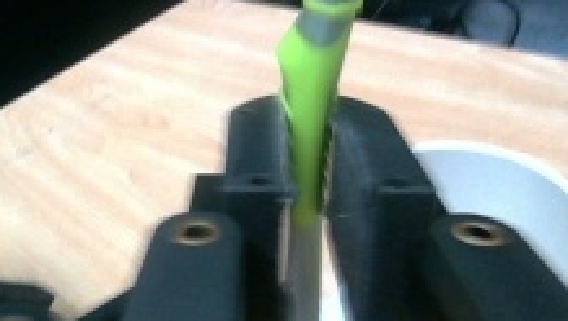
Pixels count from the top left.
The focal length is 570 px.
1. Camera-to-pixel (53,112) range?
~450 millimetres.
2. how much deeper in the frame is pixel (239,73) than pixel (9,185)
~73 millimetres.
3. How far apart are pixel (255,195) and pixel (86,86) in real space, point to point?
~439 millimetres.
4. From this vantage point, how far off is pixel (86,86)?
~476 millimetres.
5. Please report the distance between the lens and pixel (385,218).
~76 millimetres.
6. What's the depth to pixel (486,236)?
~72 millimetres.
